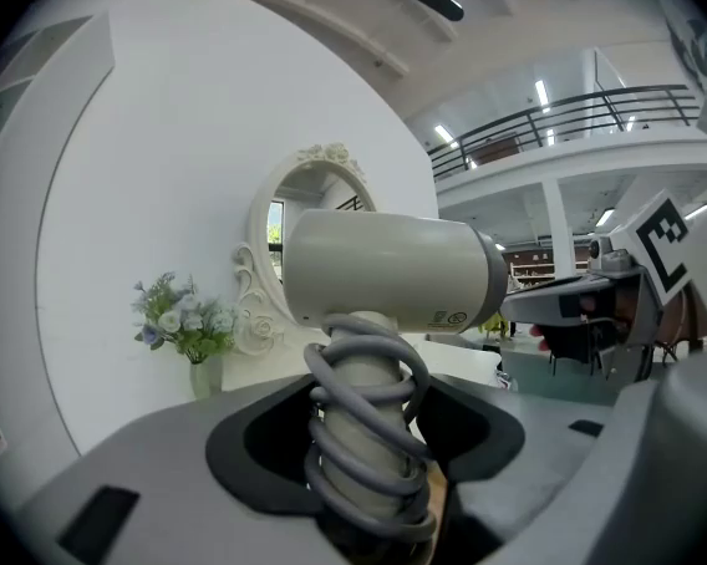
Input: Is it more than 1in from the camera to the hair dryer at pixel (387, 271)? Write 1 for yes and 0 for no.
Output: 1
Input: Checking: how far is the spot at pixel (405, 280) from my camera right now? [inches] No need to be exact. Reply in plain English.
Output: From the lens, the spot at pixel (405, 280) is about 3in away.
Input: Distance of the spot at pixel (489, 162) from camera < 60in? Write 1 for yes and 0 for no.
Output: 0
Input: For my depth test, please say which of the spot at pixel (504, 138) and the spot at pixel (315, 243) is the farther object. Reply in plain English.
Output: Of the spot at pixel (504, 138) and the spot at pixel (315, 243), the one with the larger depth is the spot at pixel (504, 138).
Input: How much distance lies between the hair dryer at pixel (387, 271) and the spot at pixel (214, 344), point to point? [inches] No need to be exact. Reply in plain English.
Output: Taking depth into account, the hair dryer at pixel (387, 271) and the spot at pixel (214, 344) are 18in apart.
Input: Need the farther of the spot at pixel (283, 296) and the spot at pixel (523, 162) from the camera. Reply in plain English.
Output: Comparing the spot at pixel (283, 296) with the spot at pixel (523, 162), the object at greater depth is the spot at pixel (523, 162).
